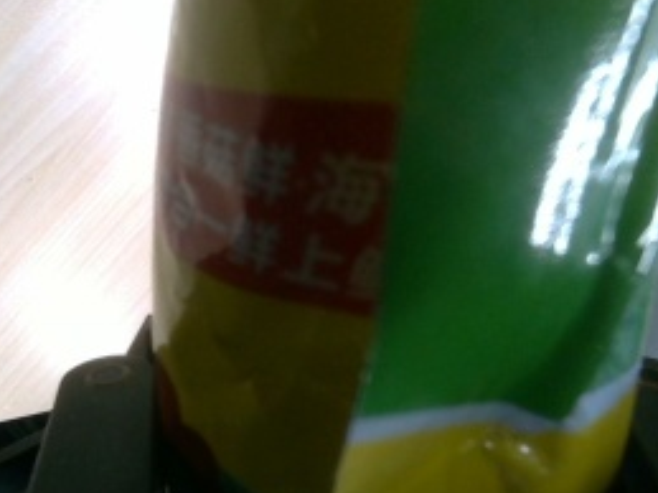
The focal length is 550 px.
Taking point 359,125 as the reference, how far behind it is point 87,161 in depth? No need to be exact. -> About 0.24 metres
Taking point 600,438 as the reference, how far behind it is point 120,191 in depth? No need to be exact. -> About 0.26 metres
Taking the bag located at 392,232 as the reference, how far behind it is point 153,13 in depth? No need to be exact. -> About 0.21 metres
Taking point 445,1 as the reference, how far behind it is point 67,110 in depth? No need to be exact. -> About 0.21 metres
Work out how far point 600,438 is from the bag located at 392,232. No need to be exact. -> About 0.03 metres
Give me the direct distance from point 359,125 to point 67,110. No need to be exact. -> About 0.25 metres
